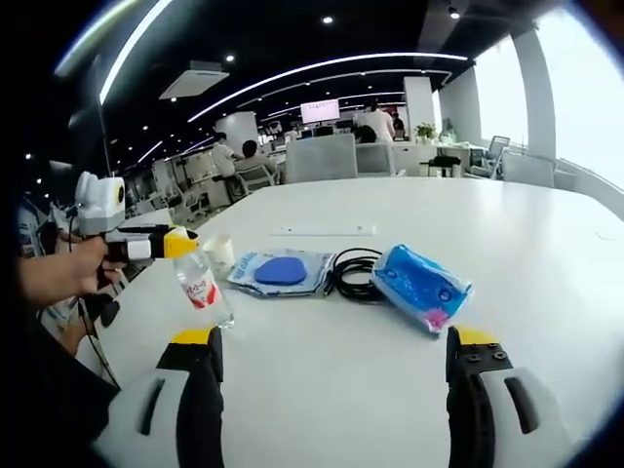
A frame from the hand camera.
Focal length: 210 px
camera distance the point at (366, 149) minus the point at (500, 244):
1.351 meters
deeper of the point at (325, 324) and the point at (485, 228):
the point at (485, 228)
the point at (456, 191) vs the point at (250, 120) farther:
the point at (250, 120)
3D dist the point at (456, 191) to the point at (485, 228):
0.341 meters
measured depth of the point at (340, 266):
0.399 meters
